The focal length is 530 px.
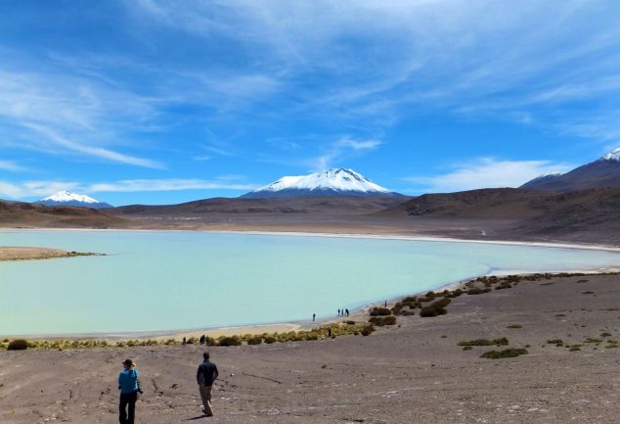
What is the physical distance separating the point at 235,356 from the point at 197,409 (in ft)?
13.8

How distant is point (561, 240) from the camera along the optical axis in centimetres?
6612

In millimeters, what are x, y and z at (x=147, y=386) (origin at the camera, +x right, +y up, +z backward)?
(-3126, -3341, -10141)

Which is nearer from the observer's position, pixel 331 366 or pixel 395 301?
pixel 331 366

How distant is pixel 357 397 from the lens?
8.68 meters

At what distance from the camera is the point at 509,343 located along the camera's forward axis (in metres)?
13.0

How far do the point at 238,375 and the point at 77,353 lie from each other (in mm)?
4800

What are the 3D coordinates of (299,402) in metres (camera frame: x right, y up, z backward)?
(-0.17, -3.09, -8.57)

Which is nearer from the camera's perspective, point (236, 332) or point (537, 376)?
point (537, 376)

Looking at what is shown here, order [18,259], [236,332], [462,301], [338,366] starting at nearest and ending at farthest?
1. [338,366]
2. [236,332]
3. [462,301]
4. [18,259]

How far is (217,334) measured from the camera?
1673 cm

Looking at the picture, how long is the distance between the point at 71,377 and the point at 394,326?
983 centimetres

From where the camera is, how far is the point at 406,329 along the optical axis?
640 inches

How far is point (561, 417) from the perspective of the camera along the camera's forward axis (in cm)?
625

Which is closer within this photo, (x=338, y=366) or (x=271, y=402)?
(x=271, y=402)

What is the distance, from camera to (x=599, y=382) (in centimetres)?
787

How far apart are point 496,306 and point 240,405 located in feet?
44.1

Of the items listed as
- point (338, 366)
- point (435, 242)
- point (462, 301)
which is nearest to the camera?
point (338, 366)

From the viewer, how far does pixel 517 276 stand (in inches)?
1137

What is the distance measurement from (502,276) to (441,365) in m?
21.3

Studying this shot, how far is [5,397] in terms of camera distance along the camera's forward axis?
9.53 metres

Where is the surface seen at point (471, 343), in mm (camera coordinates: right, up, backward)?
(4043, -3273, -13195)

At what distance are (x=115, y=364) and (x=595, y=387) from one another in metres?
9.46
